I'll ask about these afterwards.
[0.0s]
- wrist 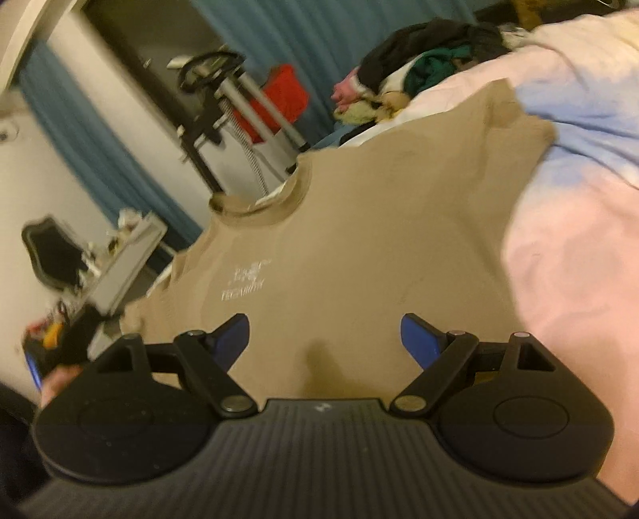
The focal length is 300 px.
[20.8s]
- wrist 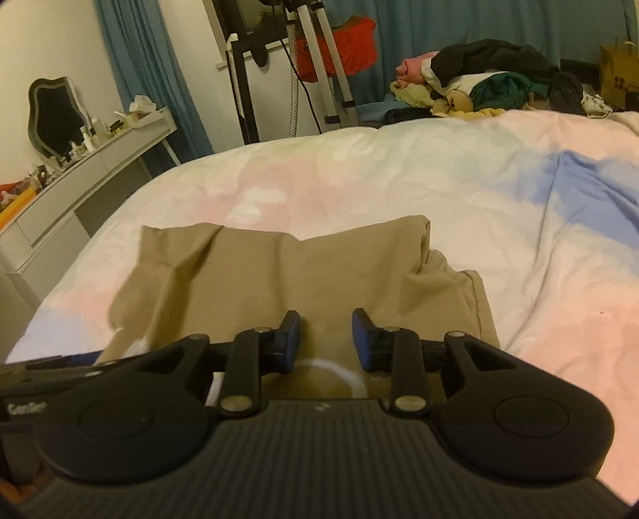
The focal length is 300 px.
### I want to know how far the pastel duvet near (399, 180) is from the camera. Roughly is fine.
312 mm.

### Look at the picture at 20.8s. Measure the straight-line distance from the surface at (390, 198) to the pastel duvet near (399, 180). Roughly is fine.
36 mm.

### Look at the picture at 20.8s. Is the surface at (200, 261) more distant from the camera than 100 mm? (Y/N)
Y.

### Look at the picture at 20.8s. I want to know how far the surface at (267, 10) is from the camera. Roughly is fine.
1199 mm.

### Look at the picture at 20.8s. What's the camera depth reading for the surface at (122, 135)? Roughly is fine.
1089 mm.

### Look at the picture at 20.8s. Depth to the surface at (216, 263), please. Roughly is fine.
192 mm.

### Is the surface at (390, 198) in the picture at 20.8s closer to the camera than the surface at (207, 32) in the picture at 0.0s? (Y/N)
Y.

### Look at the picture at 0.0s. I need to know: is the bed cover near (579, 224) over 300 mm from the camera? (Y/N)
N.

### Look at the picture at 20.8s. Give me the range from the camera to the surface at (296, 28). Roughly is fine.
761 mm.

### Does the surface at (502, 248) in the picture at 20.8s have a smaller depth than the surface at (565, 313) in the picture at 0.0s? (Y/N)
N.

